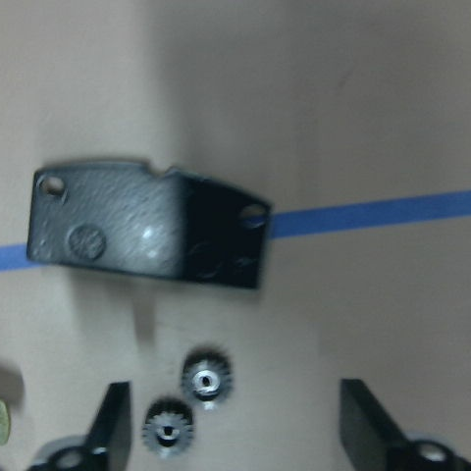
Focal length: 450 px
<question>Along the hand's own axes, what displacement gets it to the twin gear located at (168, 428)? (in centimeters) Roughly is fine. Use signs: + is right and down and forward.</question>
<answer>[-3, 3, 3]</answer>
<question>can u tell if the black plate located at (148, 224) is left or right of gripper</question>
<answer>left</answer>
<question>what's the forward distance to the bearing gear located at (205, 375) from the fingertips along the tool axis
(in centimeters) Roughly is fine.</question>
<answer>3</answer>
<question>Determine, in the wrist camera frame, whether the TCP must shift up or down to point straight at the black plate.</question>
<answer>up</answer>
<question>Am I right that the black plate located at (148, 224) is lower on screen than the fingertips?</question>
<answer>no</answer>
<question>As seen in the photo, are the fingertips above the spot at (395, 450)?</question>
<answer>yes</answer>
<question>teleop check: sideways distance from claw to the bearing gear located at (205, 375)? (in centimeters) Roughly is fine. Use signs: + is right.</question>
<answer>-1</answer>
